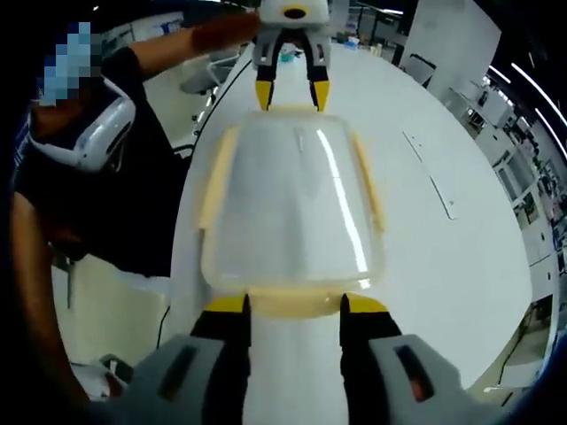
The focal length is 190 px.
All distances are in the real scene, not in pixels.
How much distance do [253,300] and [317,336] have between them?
168 millimetres

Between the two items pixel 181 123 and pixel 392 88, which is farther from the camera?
pixel 181 123

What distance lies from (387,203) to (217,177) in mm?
310

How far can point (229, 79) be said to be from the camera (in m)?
0.59

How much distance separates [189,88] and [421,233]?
1.75 m

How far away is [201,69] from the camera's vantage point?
114.0 cm

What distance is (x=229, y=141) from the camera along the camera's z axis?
18.1 centimetres

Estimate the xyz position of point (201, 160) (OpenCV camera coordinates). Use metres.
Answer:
(-0.202, -0.122, 0.366)

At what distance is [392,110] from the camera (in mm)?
533

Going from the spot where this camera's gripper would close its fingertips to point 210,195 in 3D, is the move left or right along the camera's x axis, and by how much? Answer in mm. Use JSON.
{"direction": "left", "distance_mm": 84}

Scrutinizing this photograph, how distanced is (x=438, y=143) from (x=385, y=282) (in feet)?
1.80

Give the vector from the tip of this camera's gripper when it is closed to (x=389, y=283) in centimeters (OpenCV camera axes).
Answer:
(14.7, 5.6, 13.5)

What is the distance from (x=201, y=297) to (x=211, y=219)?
0.17m

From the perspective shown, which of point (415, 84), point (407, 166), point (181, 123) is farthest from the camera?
point (181, 123)

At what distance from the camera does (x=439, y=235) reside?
12.08 inches

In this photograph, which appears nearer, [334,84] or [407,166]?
[407,166]

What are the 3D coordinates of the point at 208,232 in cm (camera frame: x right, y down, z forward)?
(-6.9, 1.4, 14.1)

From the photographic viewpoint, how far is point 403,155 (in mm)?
409

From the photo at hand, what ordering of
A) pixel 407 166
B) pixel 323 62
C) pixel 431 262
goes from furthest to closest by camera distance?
pixel 407 166, pixel 431 262, pixel 323 62

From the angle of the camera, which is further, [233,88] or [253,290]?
[233,88]

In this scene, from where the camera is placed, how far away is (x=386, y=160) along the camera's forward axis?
0.39m

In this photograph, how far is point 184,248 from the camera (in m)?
0.27

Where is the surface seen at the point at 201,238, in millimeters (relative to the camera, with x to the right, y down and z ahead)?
(-153, 38, 284)

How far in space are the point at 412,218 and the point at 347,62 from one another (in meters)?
1.07

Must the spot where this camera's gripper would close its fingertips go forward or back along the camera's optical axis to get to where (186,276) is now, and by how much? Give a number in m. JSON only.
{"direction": "forward", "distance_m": 0.125}

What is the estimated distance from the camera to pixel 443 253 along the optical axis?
0.941 feet

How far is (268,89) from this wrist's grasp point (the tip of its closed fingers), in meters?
0.23
